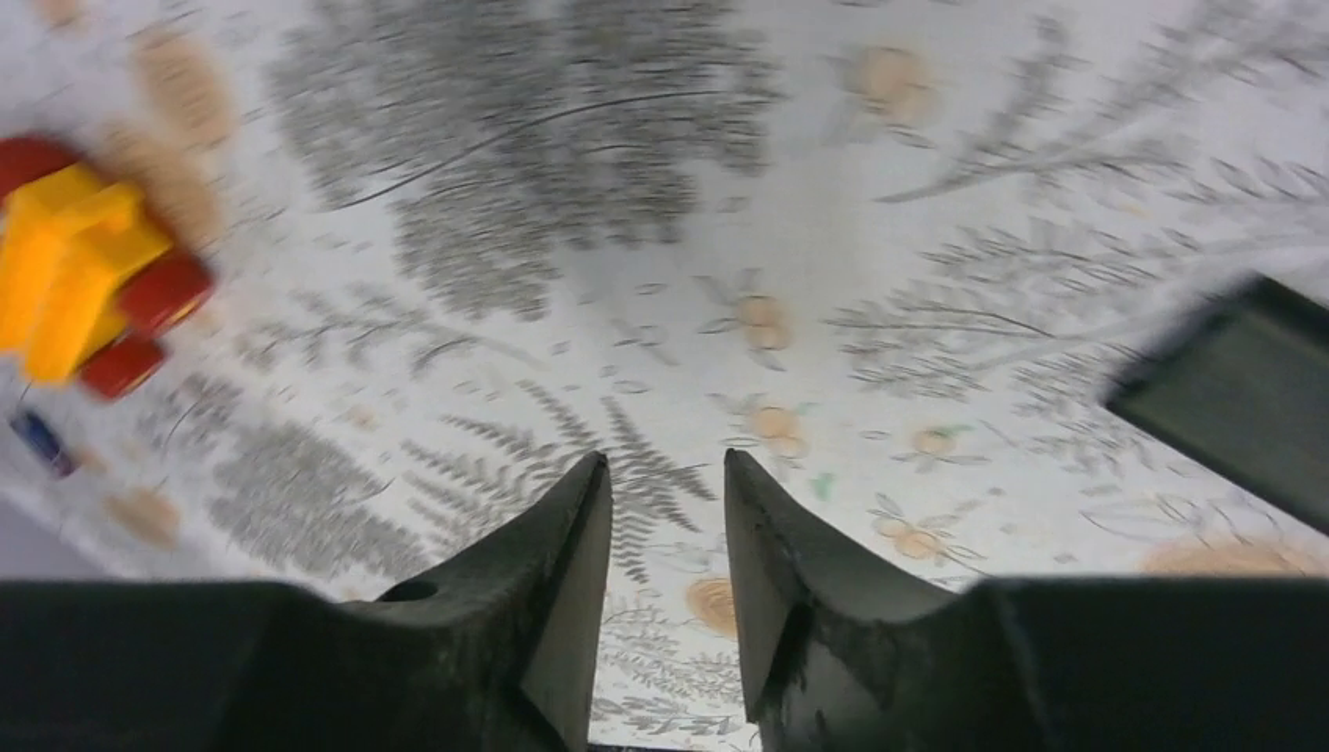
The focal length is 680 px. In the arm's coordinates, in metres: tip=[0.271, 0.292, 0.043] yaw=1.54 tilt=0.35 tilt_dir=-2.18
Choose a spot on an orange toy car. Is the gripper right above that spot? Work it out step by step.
Orange toy car: pixel (104, 282)
Where the gripper would land: (715, 354)
Error right in the picture ≈ -0.178 m
Error up in the picture ≈ 0.009 m
Picture right, in the arm's axes = (cos(yaw), sin(yaw)) = (cos(1.54), sin(1.54)) = (0.031, 1.000)
Picture up, in the arm's axes = (-sin(yaw), cos(yaw)) = (-1.000, 0.031)
Move = error right * picture right + error up * picture up = -0.178 * (0.031, 1.000) + 0.009 * (-1.000, 0.031) = (-0.015, -0.178) m
New position = tip + move = (0.271, 0.292) + (-0.015, -0.178) = (0.256, 0.114) m
Distance to move = sqrt((-0.015)^2 + (-0.178)^2) = 0.179 m
Lined up (within 0.02 m)? 0.179 >= 0.02, so no
